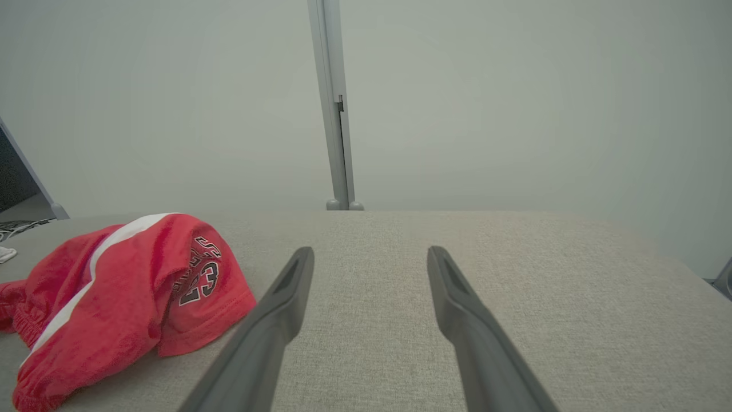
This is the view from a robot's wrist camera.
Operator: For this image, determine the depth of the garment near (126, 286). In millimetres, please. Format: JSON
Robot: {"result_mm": 205}
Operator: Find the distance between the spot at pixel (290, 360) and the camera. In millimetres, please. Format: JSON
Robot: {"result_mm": 222}
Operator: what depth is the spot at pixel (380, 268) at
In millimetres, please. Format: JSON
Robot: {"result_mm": 314}
